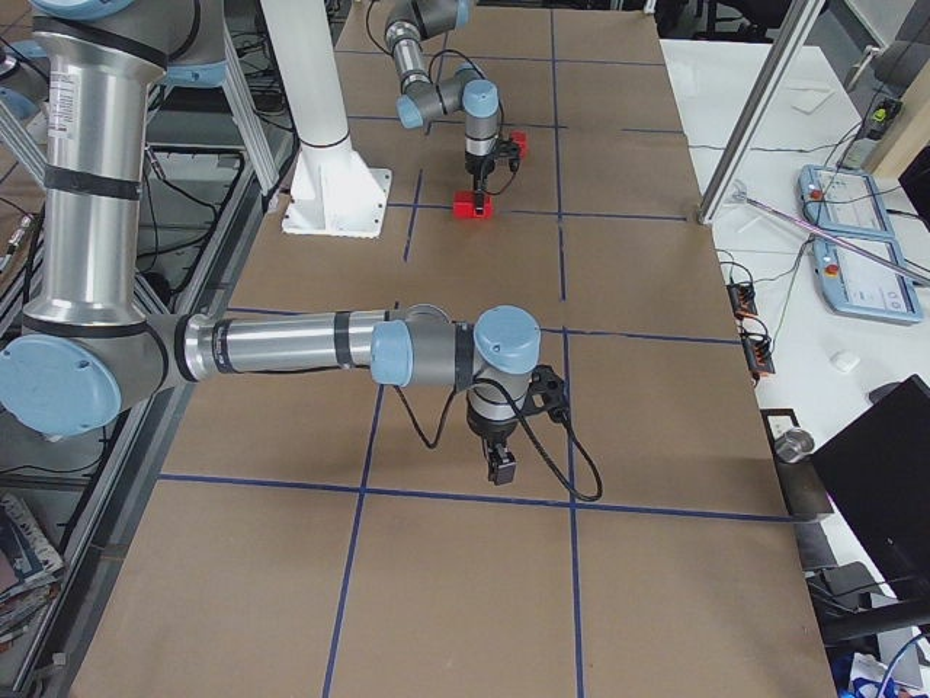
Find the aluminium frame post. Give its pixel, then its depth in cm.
(798, 23), 101.9 cm
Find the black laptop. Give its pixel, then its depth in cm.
(878, 471), 85.6 cm
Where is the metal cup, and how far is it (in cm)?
(794, 444), 109.3 cm
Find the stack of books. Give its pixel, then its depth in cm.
(31, 572), 152.3 cm
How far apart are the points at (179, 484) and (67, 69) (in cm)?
75.5
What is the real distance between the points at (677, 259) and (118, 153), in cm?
121.7
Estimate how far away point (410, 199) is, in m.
1.502
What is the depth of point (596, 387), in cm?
115.5
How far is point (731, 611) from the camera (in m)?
0.907
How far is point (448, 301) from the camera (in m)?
1.299
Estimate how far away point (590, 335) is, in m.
1.233
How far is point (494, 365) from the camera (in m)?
0.601
